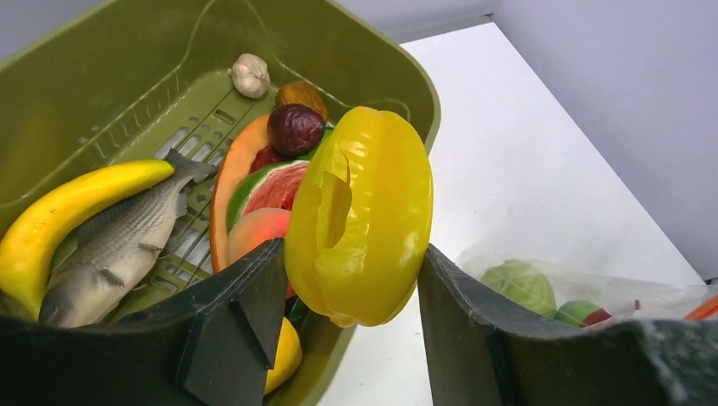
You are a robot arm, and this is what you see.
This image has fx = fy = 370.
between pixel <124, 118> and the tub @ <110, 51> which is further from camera pixel <124, 118>
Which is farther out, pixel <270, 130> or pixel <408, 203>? pixel <270, 130>
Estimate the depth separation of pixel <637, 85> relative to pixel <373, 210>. 562 mm
